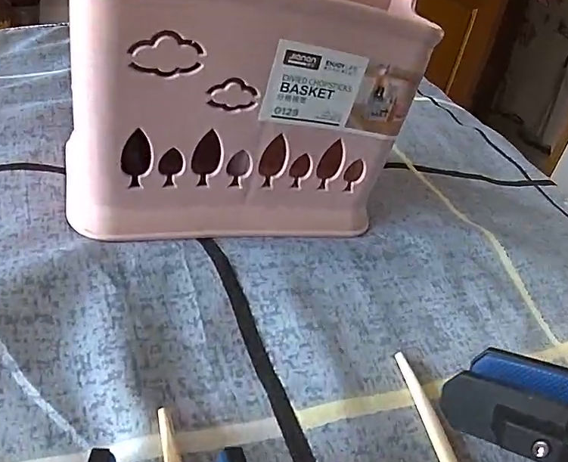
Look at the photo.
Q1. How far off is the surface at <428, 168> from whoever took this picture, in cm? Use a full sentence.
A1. From where the picture was taken, the surface at <428, 168> is about 32.0 cm away.

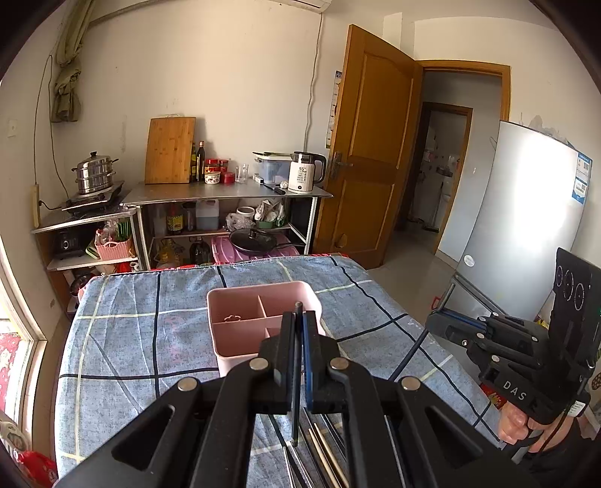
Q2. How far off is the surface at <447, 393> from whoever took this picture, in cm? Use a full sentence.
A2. From where the picture was taken, the surface at <447, 393> is about 30.8 cm away.

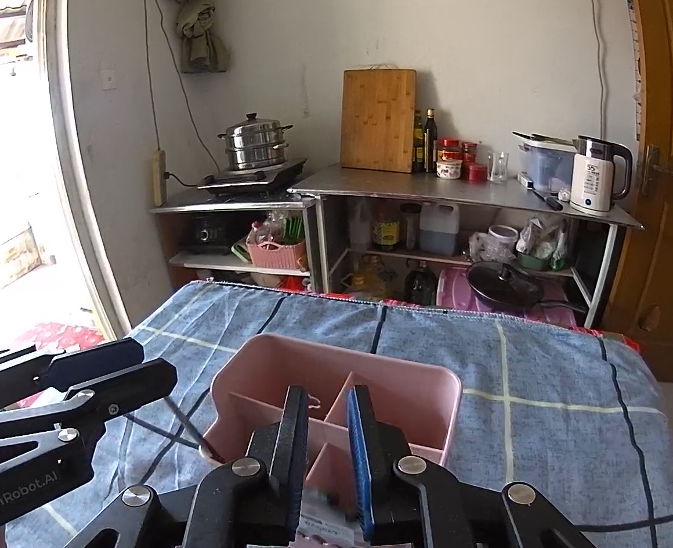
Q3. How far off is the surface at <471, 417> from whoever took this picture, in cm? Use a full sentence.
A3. From where the picture was taken, the surface at <471, 417> is about 32.5 cm away.

